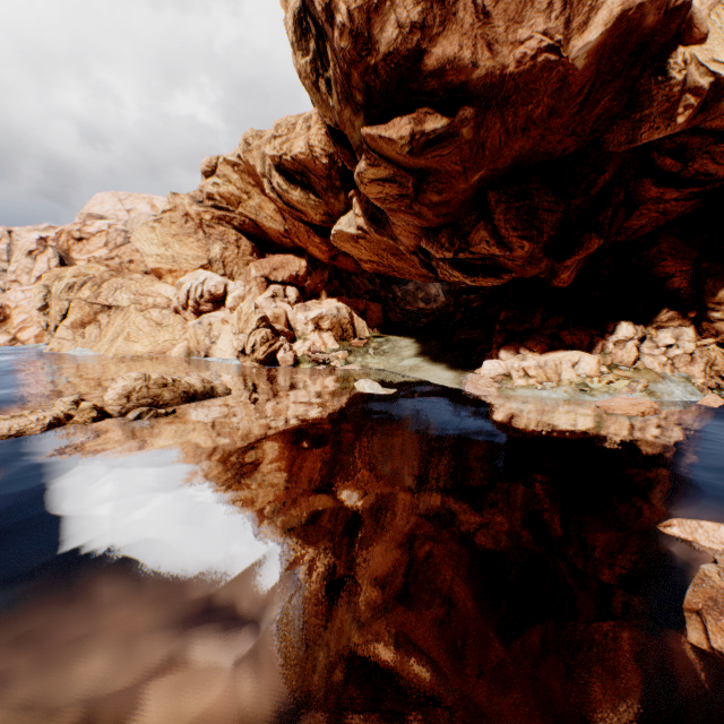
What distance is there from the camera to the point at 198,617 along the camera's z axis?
8.41m

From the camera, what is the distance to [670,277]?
36969 millimetres

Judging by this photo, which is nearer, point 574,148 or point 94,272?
point 574,148

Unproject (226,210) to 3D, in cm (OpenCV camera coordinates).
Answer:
(-2241, -2503, 6000)

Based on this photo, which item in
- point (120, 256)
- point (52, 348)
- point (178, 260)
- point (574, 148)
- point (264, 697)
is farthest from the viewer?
point (120, 256)

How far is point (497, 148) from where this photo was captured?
24734 mm

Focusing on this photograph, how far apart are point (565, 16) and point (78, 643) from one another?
104 feet

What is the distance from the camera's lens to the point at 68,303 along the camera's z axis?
61.5 m

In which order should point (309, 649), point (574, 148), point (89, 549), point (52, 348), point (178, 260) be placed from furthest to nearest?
1. point (178, 260)
2. point (52, 348)
3. point (574, 148)
4. point (89, 549)
5. point (309, 649)

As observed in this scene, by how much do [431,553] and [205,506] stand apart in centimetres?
815

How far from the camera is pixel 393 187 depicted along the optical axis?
29125 millimetres

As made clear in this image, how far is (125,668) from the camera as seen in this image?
23.6 ft

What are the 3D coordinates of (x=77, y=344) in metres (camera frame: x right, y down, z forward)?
(-46.39, -2.86, 59.03)

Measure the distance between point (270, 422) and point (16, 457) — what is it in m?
12.1

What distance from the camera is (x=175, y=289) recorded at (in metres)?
68.2

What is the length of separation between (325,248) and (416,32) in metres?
35.7

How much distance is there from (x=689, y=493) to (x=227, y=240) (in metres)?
64.9

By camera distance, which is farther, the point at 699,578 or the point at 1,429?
the point at 1,429

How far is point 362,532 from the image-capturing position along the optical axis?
1177 cm

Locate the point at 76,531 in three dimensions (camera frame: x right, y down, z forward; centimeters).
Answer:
(-912, 540, 1156)

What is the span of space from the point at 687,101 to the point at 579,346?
20112mm

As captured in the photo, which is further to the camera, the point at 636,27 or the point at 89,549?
the point at 636,27

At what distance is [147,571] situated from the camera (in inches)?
388
